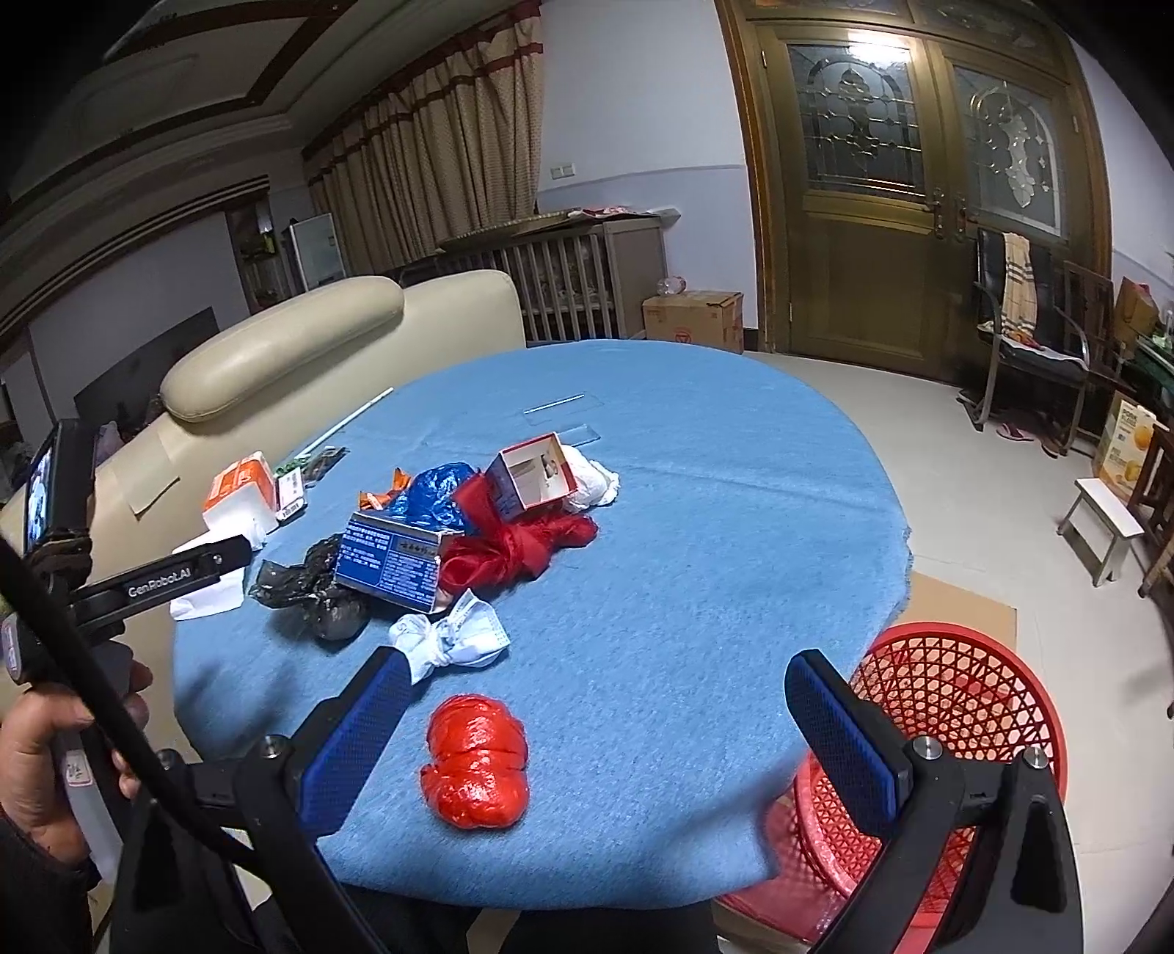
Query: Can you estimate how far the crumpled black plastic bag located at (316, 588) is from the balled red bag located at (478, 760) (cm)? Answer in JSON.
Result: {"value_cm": 18}
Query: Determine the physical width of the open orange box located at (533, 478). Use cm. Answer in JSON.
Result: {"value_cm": 6}
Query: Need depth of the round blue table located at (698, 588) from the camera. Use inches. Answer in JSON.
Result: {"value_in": 11}
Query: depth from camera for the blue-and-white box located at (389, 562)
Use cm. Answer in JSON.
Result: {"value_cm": 28}
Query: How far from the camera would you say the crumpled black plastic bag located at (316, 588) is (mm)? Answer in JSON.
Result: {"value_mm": 274}
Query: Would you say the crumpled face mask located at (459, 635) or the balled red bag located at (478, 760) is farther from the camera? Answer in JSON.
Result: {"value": "crumpled face mask"}
